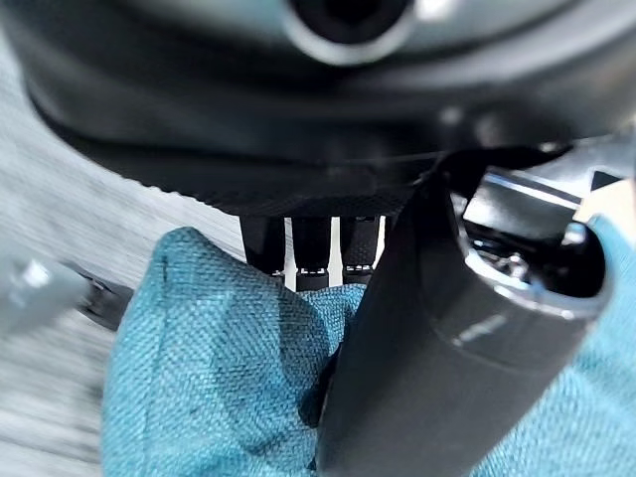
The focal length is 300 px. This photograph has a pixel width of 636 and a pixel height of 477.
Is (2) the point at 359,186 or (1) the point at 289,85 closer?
(1) the point at 289,85

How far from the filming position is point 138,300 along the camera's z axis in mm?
75

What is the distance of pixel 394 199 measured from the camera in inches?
3.15

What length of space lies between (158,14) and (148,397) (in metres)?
0.076

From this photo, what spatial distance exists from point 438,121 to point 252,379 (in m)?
0.070

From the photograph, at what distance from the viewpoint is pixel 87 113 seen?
53 millimetres

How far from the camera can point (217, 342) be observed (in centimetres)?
7.3

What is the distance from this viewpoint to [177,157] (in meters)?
0.061

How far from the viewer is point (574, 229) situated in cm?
6.0

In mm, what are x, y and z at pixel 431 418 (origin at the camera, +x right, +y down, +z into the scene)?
(21, 36, 64)

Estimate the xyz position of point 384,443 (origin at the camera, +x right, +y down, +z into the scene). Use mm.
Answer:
(12, 45, 70)

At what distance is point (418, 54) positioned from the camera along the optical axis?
0.045m

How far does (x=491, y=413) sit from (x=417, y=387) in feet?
0.051

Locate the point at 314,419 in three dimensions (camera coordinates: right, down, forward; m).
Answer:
(-0.005, 0.045, 0.080)

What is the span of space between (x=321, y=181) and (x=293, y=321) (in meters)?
0.038

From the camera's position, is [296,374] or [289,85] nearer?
[289,85]

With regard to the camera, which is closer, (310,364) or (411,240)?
(411,240)

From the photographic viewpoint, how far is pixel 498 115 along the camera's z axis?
5.2 cm

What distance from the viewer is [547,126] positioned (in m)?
0.054

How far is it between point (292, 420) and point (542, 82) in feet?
0.291

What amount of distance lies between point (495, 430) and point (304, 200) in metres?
0.068
